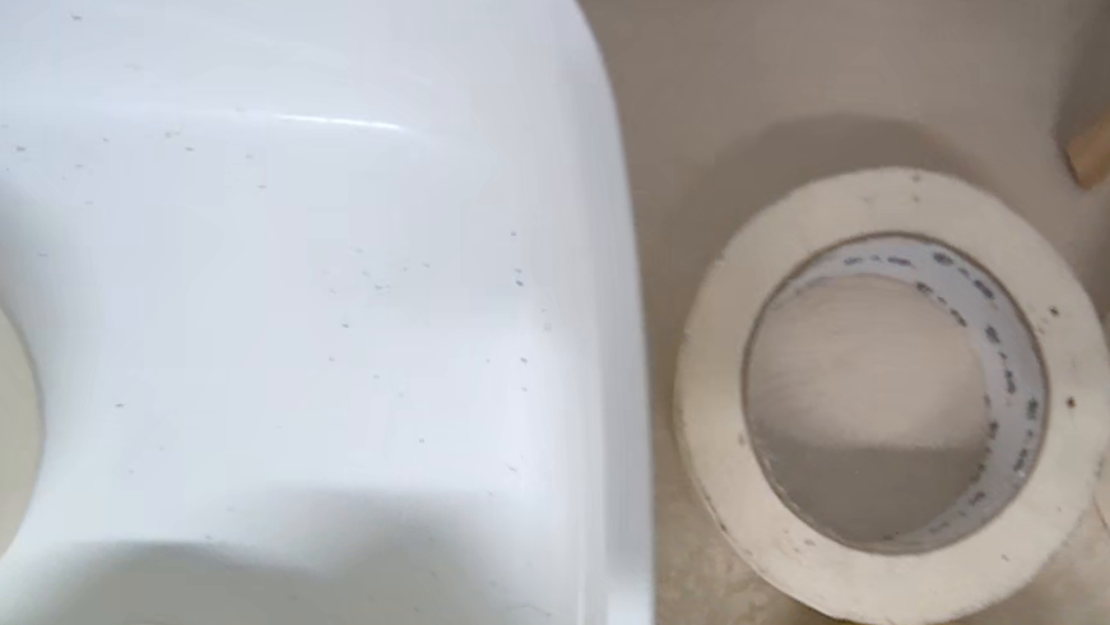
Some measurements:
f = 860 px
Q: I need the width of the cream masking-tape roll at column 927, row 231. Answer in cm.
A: around 11 centimetres
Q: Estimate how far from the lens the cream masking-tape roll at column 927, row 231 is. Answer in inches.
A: around 9 inches
